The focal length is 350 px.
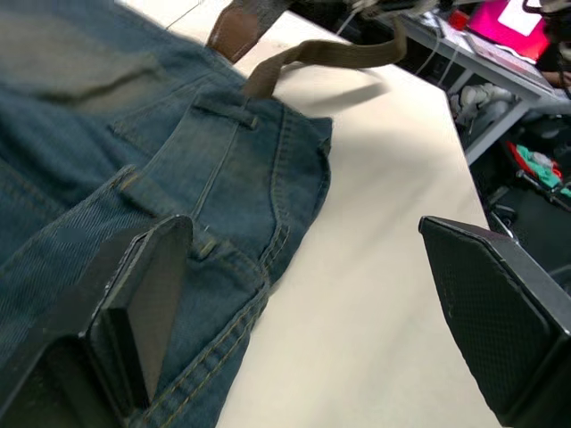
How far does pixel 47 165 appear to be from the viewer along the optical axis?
0.683 ft

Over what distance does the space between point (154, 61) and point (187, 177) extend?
17.6 centimetres

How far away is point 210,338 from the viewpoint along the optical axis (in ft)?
0.57

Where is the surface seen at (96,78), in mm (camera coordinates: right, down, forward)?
(-161, -115, 299)

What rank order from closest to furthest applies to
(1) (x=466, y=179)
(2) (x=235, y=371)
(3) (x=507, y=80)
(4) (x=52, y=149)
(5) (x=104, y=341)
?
(5) (x=104, y=341) < (2) (x=235, y=371) < (4) (x=52, y=149) < (1) (x=466, y=179) < (3) (x=507, y=80)

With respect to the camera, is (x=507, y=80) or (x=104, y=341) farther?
(x=507, y=80)

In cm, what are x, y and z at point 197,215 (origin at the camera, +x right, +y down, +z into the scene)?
(-5.5, 0.2, 22.4)

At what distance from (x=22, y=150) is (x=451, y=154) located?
45.7 cm

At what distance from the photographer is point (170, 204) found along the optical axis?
0.22 m

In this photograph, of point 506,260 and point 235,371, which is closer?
point 506,260

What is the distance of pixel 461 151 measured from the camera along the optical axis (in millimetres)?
485

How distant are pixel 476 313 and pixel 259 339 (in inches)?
5.72

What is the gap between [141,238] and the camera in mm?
74

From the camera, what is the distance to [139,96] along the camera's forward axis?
297 mm

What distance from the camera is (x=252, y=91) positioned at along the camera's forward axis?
0.36 metres

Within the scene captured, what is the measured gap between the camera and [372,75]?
0.55m

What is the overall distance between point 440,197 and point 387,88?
228 millimetres

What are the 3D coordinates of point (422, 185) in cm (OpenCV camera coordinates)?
(15.1, -3.0, 38.5)

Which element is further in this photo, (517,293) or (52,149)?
(52,149)

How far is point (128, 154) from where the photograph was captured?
0.790ft

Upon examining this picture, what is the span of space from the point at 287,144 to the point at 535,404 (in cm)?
27.3

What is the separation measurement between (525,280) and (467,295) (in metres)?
0.02

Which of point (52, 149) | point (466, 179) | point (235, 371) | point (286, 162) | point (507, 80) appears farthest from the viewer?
point (507, 80)
